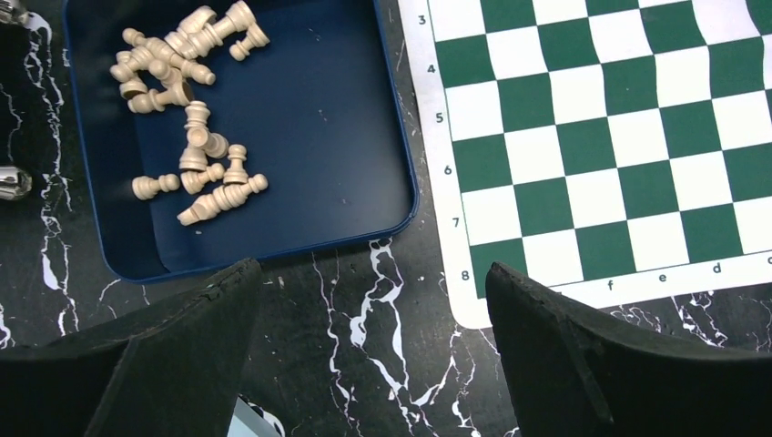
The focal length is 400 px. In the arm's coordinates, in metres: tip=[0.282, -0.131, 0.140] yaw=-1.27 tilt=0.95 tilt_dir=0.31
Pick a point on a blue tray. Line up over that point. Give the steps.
Blue tray: at (301, 102)
Going straight down, the gripper lands at: (378, 260)
Offset right in the image ≈ -0.055 m
Offset up in the image ≈ 0.112 m
Image right, in the arm's axes = (cos(yaw), sin(yaw)) = (cos(-1.27), sin(-1.27)) = (0.296, -0.955)
Image up, in the arm's axes = (-sin(yaw), cos(yaw)) = (0.955, 0.296)
Move = offset right × image right + offset up × image up = -0.055 × (0.296, -0.955) + 0.112 × (0.955, 0.296) = (0.091, 0.086) m
New position = tip + move = (0.282, -0.131) + (0.091, 0.086) = (0.373, -0.045) m
Length of the move = √(0.091² + 0.086²) = 0.125 m
Lined up to begin with (within 0.02 m)? 0.125 ≥ 0.02, so no
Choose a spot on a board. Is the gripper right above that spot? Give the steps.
Board: at (596, 99)
Going straight down, the gripper lands at: (378, 260)
Offset right in the image ≈ 0.154 m
Offset up in the image ≈ 0.114 m
Image right, in the arm's axes = (cos(yaw), sin(yaw)) = (cos(-1.27), sin(-1.27)) = (0.296, -0.955)
Image up, in the arm's axes = (-sin(yaw), cos(yaw)) = (0.955, 0.296)
Move = offset right × image right + offset up × image up = 0.154 × (0.296, -0.955) + 0.114 × (0.955, 0.296) = (0.154, -0.113) m
New position = tip + move = (0.282, -0.131) + (0.154, -0.113) = (0.436, -0.244) m
Length of the move = √(0.154² + (-0.113)²) = 0.191 m
Lined up (within 0.02 m)? 0.191 ≥ 0.02, so no
